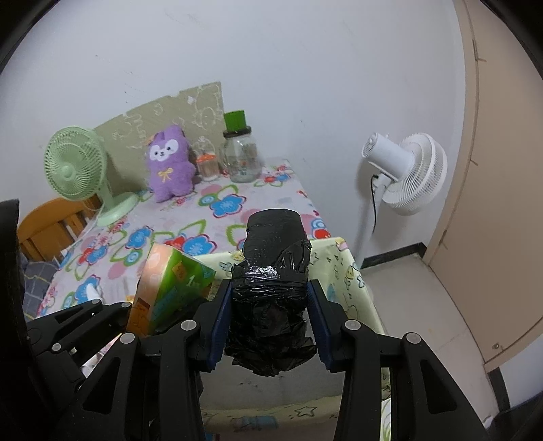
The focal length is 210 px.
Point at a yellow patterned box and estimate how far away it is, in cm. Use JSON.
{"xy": [174, 282], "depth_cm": 11.5}
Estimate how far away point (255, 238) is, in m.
0.130
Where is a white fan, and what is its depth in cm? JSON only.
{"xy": [413, 167], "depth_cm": 49.2}
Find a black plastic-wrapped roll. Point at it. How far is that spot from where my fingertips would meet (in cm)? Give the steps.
Where the fingertips would meet: at (271, 290), depth ≈ 12.9 cm
Black plastic-wrapped roll: at (268, 342), depth ≈ 10.0 cm
Ahead = object depth - fingertip depth = 10.0 - 12.9 = -2.9 cm
Right of the fingertips ≈ -0.2 cm
Down from the fingertips ≈ 2.2 cm
Straight-line distance = √(ahead² + right² + down²) = √((-2.9)² + (-0.2)² + 2.2²) = 3.6 cm
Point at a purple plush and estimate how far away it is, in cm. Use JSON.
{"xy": [172, 172], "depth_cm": 49.8}
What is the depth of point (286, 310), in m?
0.105
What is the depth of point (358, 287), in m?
0.155
